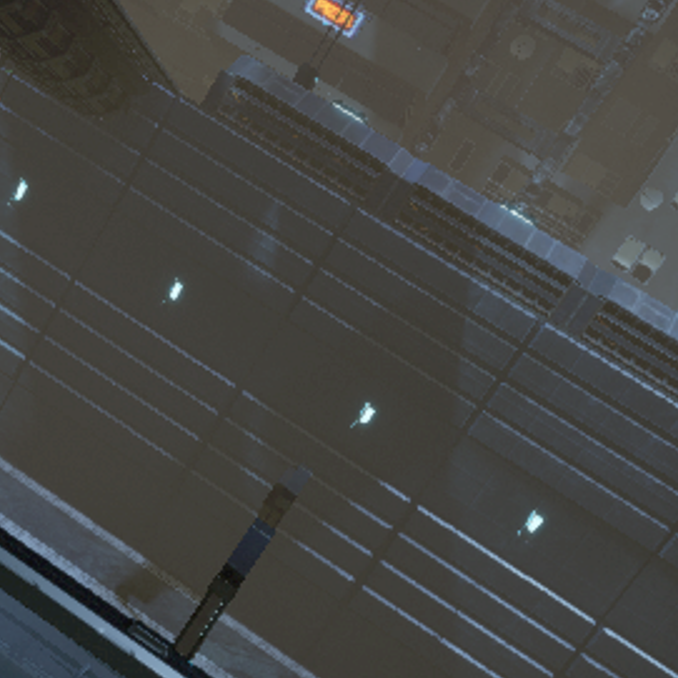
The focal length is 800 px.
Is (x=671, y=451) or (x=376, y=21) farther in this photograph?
(x=376, y=21)

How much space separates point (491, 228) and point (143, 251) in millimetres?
9853

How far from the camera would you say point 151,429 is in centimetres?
2318

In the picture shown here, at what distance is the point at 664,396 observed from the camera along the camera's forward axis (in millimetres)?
22749

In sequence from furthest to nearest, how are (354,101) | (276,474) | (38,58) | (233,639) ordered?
(354,101), (276,474), (233,639), (38,58)

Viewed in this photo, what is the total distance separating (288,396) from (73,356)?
6.61 m

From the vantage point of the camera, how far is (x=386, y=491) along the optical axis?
74.9 ft

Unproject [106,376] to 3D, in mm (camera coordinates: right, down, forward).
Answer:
(-7059, 1178, 23362)

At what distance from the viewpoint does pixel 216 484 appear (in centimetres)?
2324

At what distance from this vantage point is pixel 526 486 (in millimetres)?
22920

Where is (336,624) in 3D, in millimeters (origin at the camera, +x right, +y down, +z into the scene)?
(-129, 8469, 22914)

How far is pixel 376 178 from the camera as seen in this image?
934 inches

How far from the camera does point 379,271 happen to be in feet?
75.9

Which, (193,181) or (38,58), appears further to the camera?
(193,181)

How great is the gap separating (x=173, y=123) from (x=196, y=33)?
47.4 feet

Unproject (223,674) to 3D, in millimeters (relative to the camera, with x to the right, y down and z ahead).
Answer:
(-2930, 8534, 19136)

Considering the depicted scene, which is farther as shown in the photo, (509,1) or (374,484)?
(509,1)

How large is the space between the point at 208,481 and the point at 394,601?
6399 millimetres

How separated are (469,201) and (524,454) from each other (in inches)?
283

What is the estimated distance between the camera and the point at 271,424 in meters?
23.0

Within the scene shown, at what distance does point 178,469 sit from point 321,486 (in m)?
4.25

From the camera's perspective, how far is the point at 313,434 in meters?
23.4

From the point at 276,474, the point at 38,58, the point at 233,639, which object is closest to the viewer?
the point at 38,58
